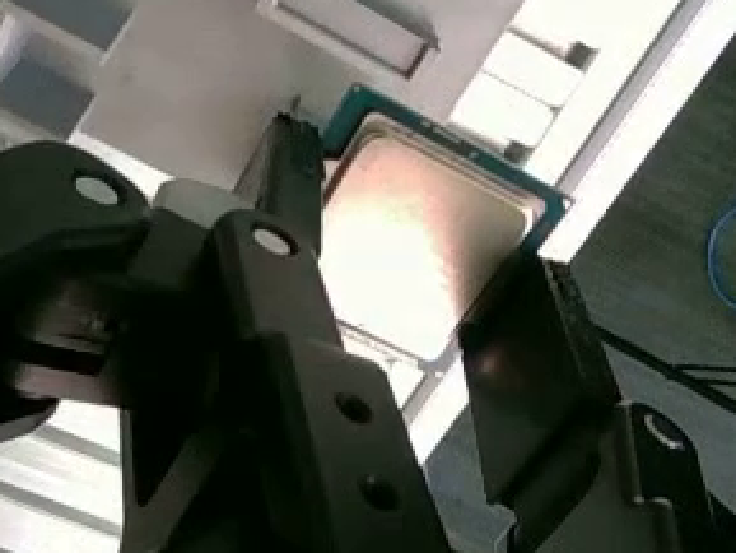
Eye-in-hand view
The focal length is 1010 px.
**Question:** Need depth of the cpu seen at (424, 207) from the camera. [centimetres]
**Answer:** Roughly 14.9 centimetres.

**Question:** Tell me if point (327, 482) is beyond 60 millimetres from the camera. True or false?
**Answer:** true

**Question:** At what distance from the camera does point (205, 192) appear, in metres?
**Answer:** Somewhere near 0.128 metres.

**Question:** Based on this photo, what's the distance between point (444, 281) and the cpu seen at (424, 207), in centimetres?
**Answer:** 1.3 centimetres

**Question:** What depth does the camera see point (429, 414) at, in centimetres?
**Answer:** Approximately 41.8 centimetres.

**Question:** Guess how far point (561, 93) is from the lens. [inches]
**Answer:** Depth: 13.7 inches.

